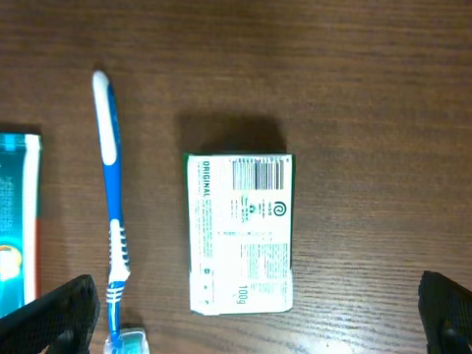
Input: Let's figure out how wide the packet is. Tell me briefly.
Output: Maybe 5.3 centimeters.
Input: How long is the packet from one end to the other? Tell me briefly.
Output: About 8.5 centimeters, I think.
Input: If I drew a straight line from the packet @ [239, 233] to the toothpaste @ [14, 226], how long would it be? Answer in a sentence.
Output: I'd say 12.6 centimeters.
